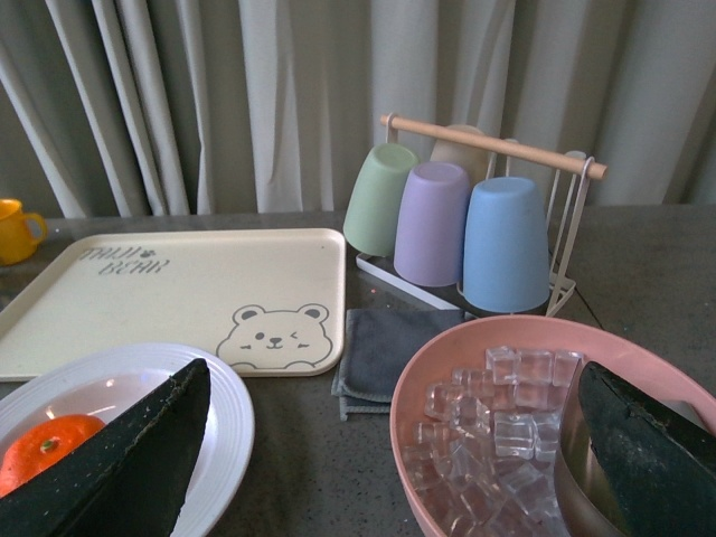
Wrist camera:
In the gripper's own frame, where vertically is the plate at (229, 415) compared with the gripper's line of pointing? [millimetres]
down 193
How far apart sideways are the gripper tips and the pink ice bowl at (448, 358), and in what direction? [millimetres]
right 56
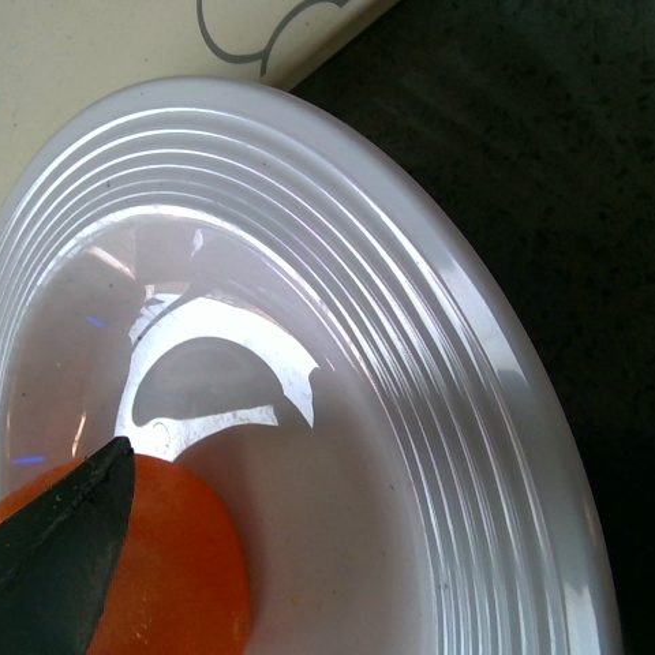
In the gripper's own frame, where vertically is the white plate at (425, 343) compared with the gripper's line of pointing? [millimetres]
up 26
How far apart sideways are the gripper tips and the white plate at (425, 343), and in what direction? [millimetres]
right 9
